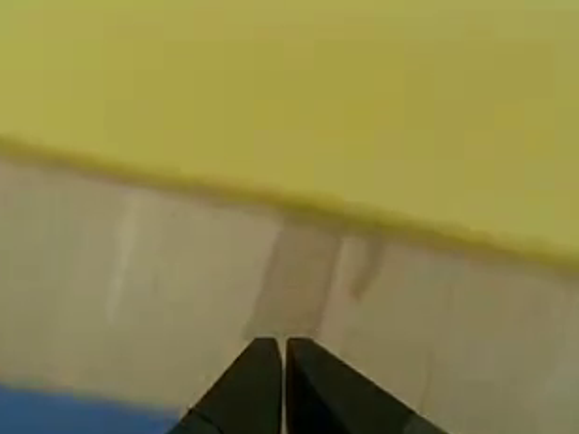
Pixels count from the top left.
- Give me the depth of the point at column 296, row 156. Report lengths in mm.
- About 157 mm.
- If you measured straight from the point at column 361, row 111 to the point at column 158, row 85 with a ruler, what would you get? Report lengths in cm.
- I'd say 5.4 cm.
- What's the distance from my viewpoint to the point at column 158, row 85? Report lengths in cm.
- 16.3 cm, roughly.
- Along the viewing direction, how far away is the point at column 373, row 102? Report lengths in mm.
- It's about 162 mm away.
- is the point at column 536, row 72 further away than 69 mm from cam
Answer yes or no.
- yes
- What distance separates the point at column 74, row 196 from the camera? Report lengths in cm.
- 15.6 cm from the camera.
